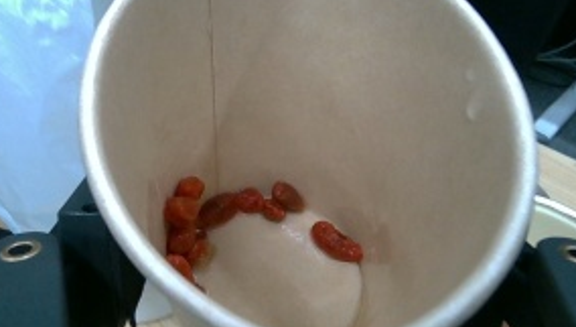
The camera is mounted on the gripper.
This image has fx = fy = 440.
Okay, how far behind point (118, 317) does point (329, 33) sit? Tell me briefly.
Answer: The gap is 3 centimetres.
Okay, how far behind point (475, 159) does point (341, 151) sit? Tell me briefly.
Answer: The gap is 5 centimetres.
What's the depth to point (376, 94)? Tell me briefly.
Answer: It's 11 centimetres away.
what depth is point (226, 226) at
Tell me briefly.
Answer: It's roughly 15 centimetres from the lens.
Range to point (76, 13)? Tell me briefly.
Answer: Somewhere near 12 centimetres.
